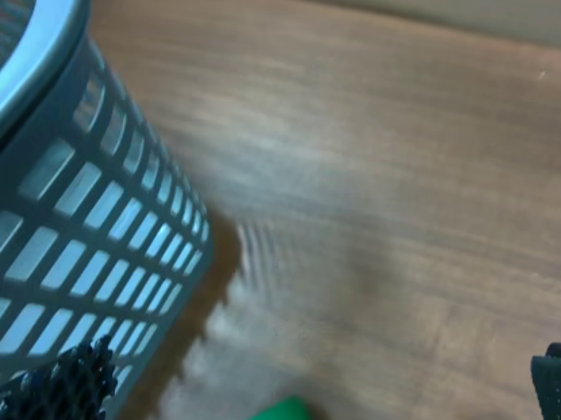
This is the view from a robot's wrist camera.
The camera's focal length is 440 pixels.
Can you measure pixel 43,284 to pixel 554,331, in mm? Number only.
355

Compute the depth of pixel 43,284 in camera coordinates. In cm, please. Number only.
22.6

